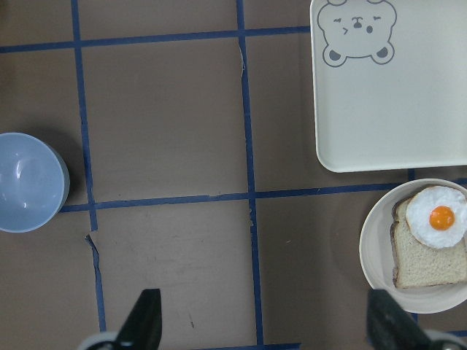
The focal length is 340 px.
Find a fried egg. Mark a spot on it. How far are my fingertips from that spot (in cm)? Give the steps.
Where the fingertips would meet: pixel (261, 297), depth ≈ 16.0 cm
Fried egg: pixel (436, 211), depth ≈ 47.9 cm
Ahead = object depth - fingertip depth = 47.9 - 16.0 = 31.9 cm
Right of the fingertips ≈ 27.3 cm
Down from the fingertips ≈ -0.8 cm
Distance = √(ahead² + right² + down²) = √(31.9² + 27.3² + (-0.8)²) = 42.0 cm
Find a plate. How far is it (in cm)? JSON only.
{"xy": [438, 298], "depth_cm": 50.0}
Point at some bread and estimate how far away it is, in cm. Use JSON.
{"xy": [422, 265], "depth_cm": 49.1}
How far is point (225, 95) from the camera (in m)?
0.498
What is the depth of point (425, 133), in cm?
50.0
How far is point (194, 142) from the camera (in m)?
0.502
